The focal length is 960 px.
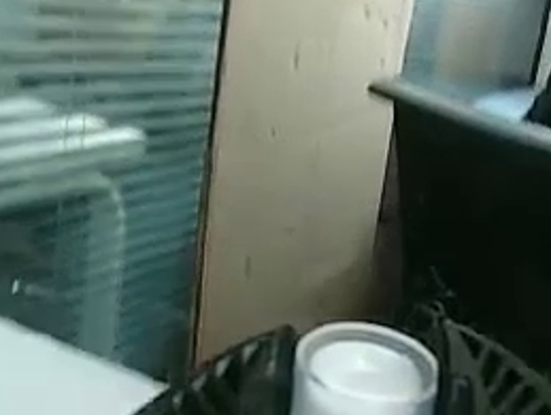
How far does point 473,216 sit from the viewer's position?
59.5 cm

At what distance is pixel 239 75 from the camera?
44.10 inches

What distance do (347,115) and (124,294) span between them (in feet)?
1.250

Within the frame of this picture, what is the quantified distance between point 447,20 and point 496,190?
3.836ft

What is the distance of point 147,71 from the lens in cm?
121.7

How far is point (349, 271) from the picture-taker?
1.421 metres

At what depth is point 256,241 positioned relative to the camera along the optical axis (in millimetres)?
1226

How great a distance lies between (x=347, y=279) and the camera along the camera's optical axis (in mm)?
1428

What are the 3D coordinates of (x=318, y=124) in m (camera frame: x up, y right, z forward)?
(0.110, 0.056, 1.271)

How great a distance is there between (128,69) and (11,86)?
16.0cm

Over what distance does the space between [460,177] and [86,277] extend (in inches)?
29.00

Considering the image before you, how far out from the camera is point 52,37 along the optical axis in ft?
3.598

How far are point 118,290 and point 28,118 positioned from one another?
0.921ft

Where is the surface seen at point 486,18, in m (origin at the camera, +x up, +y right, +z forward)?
(0.365, 0.403, 1.806)

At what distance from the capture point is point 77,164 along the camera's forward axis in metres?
1.170

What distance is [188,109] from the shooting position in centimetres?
128.7

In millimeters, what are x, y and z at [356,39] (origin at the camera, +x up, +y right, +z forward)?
(228, 109, 1293)
